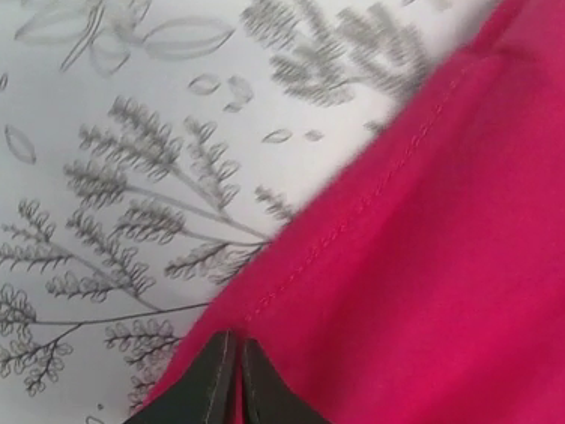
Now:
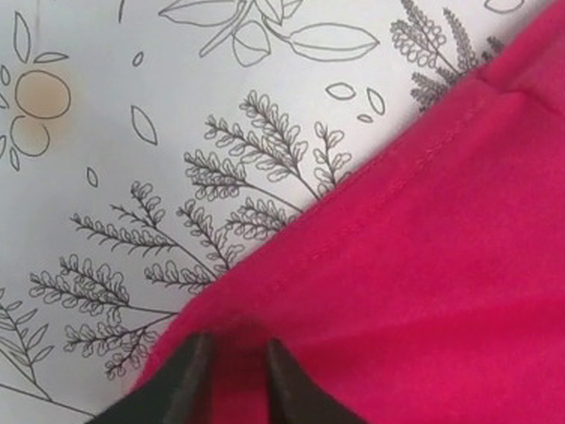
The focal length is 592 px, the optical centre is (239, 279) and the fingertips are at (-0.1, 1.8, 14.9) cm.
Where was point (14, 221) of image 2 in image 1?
out of view
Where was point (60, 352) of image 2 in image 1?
out of view
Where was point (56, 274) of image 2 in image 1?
out of view
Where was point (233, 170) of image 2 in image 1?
[113, 176]
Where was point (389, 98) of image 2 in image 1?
[254, 84]
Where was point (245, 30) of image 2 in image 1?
[101, 40]
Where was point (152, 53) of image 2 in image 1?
[15, 74]
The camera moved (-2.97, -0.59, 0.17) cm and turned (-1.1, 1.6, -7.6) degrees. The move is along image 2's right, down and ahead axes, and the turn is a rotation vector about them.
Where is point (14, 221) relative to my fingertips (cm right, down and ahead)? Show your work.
In image 1: out of view, so can't triangulate
Depth ~ 14.4 cm
Right of the camera = (x - centre x) * depth / focal length = (14 - 239) * 14.4 / 592 = -5.5 cm
Down from the camera = (y - centre y) * depth / focal length = (221 - 279) * 14.4 / 592 = -1.4 cm
Offset = (right, down, depth) - fingertips = (-5.5, -1.4, 14.4) - (-0.1, 1.8, 14.9) = (-5.4, -3.2, -0.5) cm
Would closing now pinch that exact spot? no
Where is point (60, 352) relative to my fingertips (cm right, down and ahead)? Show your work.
In image 1: out of view, so can't triangulate
Depth ~ 15.4 cm
Right of the camera = (x - centre x) * depth / focal length = (60 - 239) * 15.4 / 592 = -4.7 cm
Down from the camera = (y - centre y) * depth / focal length = (352 - 279) * 15.4 / 592 = 1.9 cm
Offset = (right, down, depth) - fingertips = (-4.7, 1.9, 15.4) - (-0.1, 1.8, 14.9) = (-4.6, 0.1, 0.5) cm
Would closing now pinch that exact spot? maybe
